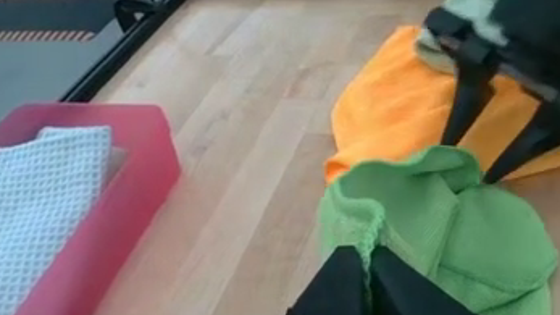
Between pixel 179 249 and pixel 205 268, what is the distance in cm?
3.5

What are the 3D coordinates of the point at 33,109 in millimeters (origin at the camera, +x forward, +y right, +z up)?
(532, -242, 47)

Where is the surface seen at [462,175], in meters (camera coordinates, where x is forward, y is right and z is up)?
(0.370, 0.132, -0.013)

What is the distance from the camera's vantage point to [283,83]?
57.7 centimetres

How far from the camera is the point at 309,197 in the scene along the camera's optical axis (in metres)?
0.441

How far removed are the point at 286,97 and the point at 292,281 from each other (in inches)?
9.16

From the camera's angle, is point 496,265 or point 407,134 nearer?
point 496,265

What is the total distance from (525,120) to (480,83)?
0.224 ft

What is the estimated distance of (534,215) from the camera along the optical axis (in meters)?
0.350

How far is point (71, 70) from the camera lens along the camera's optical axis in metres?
2.629

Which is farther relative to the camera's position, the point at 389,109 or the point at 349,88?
the point at 349,88

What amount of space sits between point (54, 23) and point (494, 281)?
10.586 feet

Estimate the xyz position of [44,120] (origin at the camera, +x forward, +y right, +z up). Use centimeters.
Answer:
(52.7, -22.9, 3.6)

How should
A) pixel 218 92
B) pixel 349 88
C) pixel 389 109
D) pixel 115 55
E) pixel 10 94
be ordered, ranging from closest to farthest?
1. pixel 389 109
2. pixel 349 88
3. pixel 218 92
4. pixel 115 55
5. pixel 10 94

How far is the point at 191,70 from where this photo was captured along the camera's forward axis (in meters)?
0.652

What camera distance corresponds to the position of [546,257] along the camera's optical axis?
32.8cm

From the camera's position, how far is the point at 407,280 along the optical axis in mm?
86

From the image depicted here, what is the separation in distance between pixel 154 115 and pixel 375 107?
202 mm

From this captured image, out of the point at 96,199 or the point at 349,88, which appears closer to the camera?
the point at 96,199

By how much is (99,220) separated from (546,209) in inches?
13.33

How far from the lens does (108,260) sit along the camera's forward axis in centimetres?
42.7

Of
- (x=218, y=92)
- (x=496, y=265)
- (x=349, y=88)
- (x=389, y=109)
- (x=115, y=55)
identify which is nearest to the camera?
(x=496, y=265)

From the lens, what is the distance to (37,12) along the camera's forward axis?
3283 millimetres
